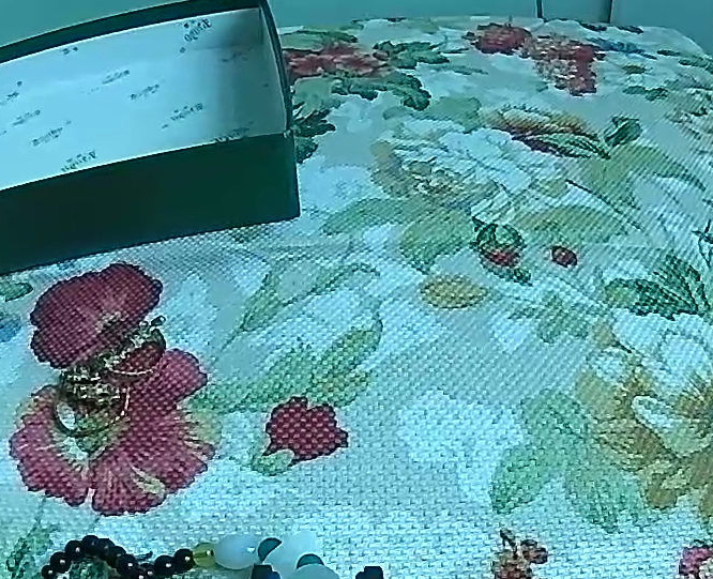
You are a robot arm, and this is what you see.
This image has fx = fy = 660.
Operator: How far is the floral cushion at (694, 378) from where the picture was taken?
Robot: Its depth is about 7.0in.
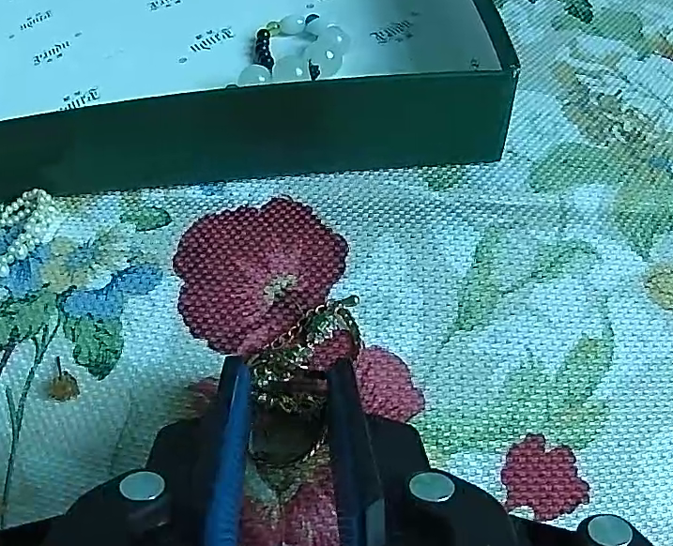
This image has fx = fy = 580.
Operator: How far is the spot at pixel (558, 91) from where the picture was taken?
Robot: Its depth is about 7.5in.
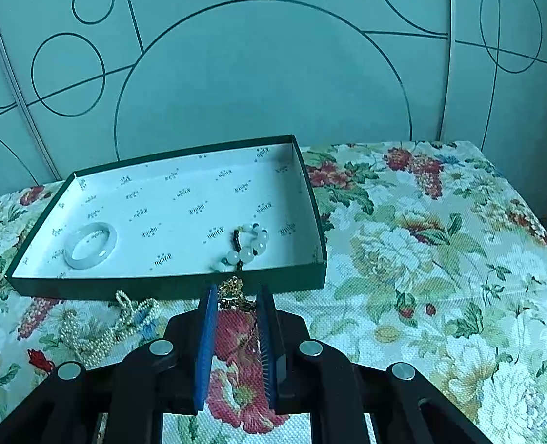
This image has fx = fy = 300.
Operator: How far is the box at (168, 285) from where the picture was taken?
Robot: Its depth is about 8.9in.
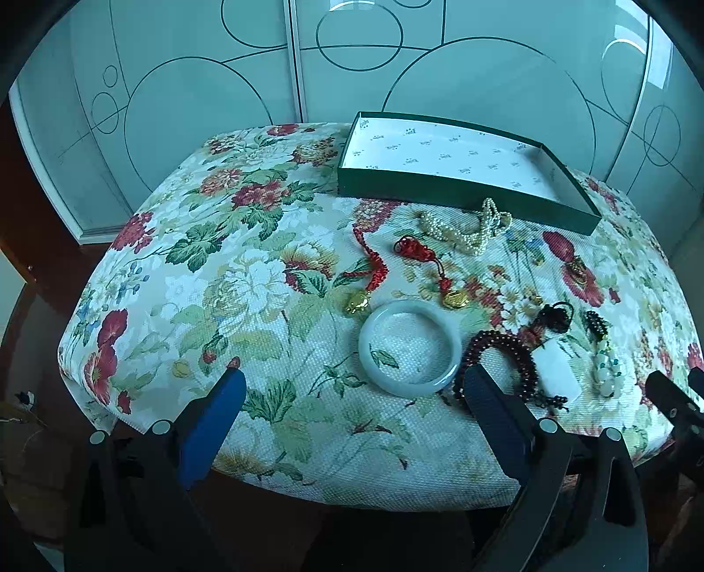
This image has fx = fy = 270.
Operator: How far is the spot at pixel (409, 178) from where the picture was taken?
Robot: Its depth is about 9.5in.
